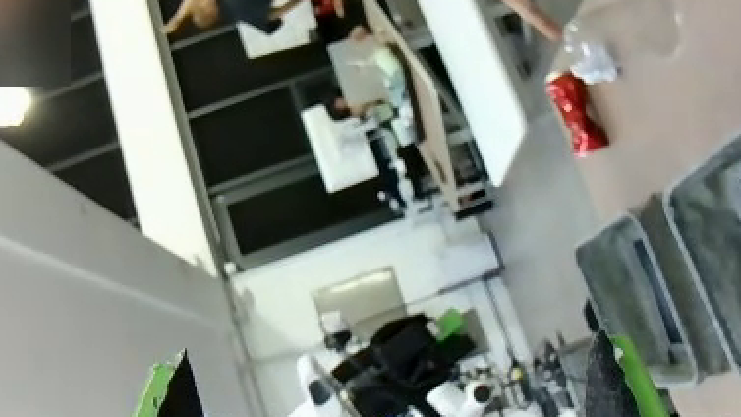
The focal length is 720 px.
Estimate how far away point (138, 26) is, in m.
5.265
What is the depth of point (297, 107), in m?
5.614
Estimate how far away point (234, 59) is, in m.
5.577
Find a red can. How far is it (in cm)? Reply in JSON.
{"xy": [572, 111], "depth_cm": 99.1}
